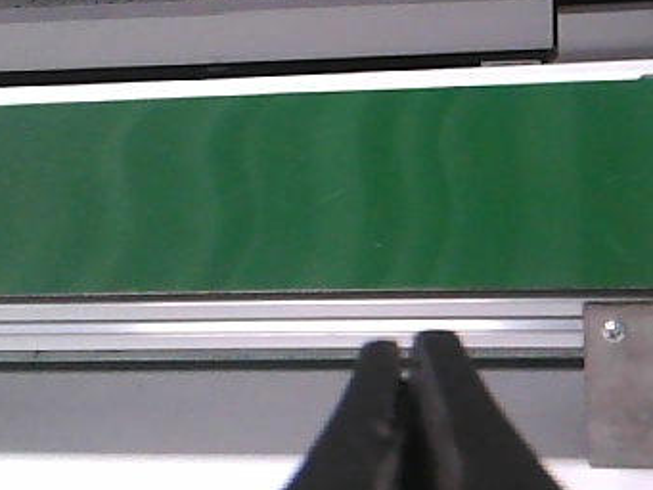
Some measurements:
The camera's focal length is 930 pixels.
Query: To get the metal bracket @ x=642, y=383 out of the picture by the longest sideways route, do I slide it left or right?
Result: left
Query: Does dragging the aluminium rail @ x=177, y=328 leftward take it away from the middle of the image?
Result: yes
Query: Would the aluminium rail @ x=177, y=328 have to move leftward in the image to sit directly above or below the metal bracket @ x=642, y=383?
Result: no
